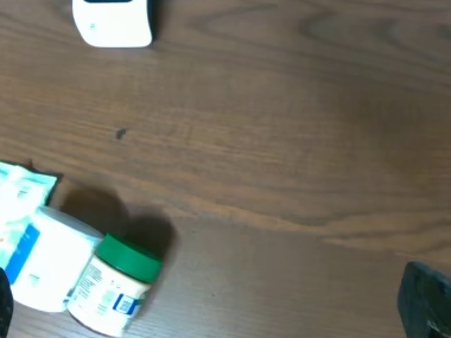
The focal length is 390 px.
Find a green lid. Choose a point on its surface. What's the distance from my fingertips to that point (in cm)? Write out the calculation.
Where the fingertips would meet: at (197, 299), depth ≈ 9.5 cm
Green lid: at (126, 256), depth ≈ 37.6 cm
Forward = object depth − fingertip depth = 37.6 − 9.5 = 28.1 cm
Right of the fingertips ≈ -7.0 cm
Down from the fingertips ≈ 6.1 cm
Distance = √(forward² + right² + down²) = √(28.1² + (-7.0)² + 6.1²) = 29.6 cm
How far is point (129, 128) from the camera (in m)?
0.472
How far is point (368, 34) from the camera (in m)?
0.474
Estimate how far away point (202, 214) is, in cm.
43.9
